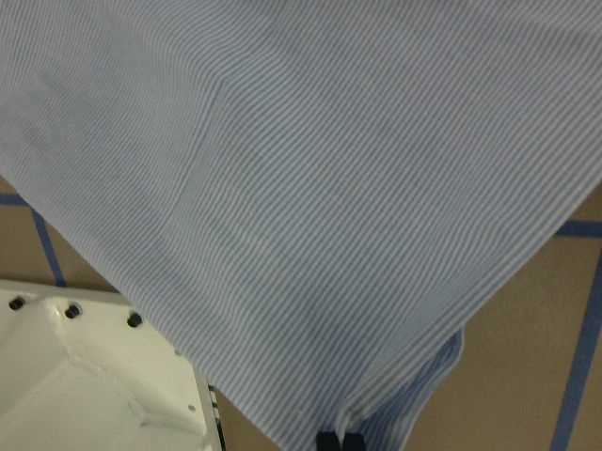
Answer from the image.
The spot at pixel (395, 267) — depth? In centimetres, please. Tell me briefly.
About 18.3 centimeters.
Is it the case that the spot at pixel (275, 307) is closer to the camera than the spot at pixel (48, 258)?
yep
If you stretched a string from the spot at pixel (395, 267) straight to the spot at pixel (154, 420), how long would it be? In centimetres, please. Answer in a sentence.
It's about 33.2 centimeters.
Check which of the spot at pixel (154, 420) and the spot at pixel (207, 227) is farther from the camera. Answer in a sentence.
The spot at pixel (154, 420) is more distant.
